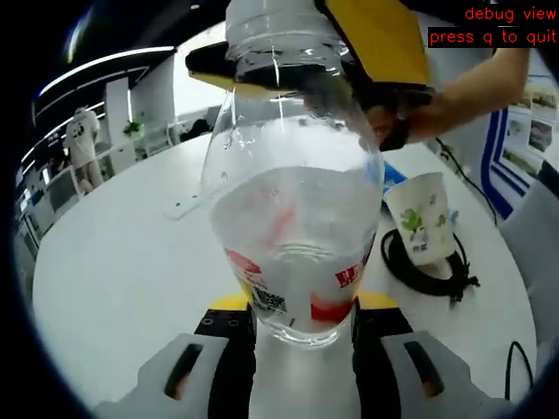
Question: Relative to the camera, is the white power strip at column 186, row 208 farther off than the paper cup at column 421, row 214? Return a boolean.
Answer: True

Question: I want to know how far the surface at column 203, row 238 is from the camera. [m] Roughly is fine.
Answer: 0.20

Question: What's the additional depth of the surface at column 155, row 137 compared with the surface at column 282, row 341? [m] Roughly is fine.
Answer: 1.98

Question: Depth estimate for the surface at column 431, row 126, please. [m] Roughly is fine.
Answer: 0.12

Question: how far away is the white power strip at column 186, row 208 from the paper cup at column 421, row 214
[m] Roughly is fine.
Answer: 0.32

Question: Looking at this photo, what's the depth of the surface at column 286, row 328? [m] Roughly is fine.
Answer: 0.08

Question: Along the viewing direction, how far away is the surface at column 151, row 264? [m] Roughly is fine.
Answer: 0.16

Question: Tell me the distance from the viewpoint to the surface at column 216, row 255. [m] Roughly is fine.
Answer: 0.19

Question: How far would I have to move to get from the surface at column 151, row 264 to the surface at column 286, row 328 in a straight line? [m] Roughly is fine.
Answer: 0.19

